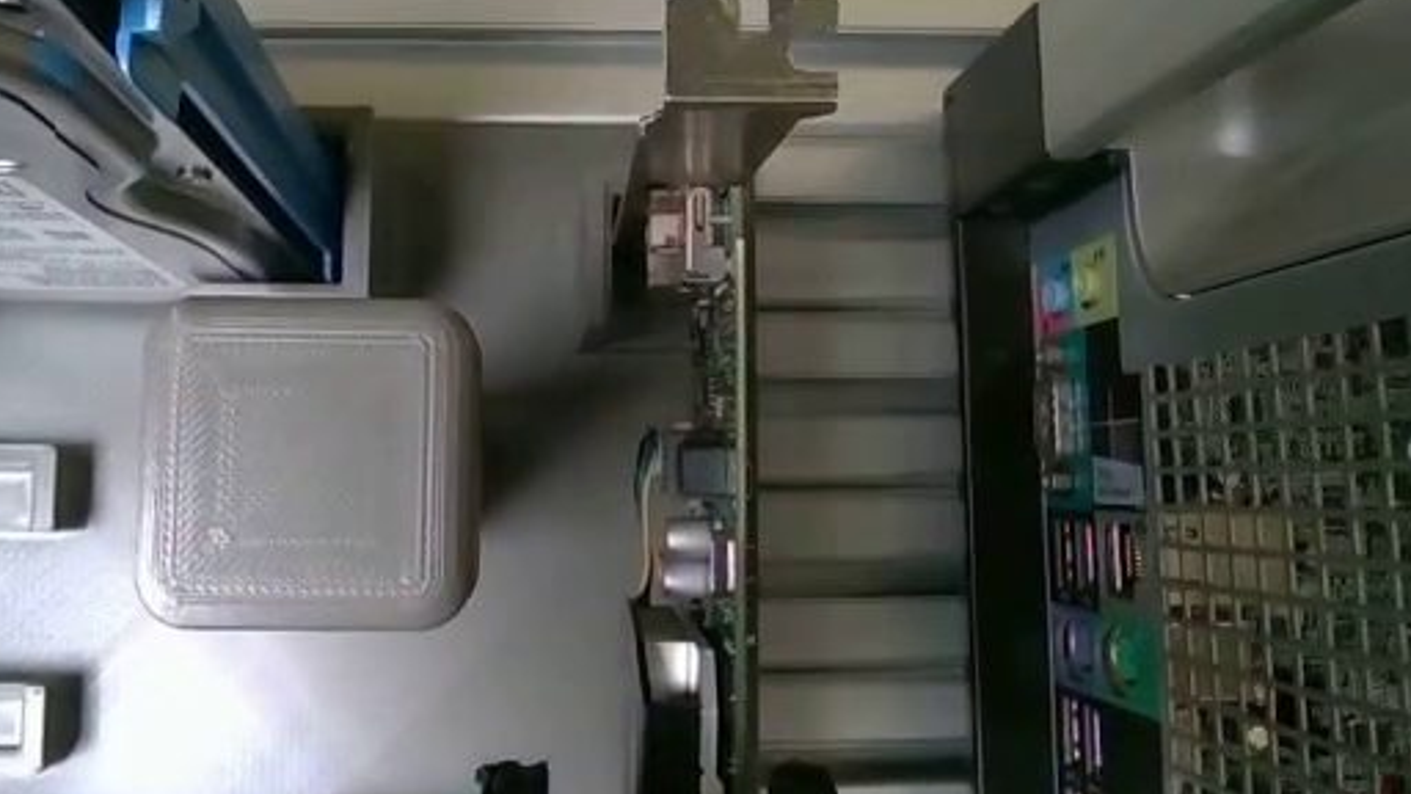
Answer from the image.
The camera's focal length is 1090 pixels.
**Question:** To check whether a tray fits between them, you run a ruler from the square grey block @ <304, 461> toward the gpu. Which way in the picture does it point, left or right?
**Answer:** Right.

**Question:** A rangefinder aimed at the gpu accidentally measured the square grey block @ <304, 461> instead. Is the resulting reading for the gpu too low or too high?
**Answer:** Too low.

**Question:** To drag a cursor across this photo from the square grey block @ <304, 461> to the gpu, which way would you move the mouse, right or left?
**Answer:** Right.

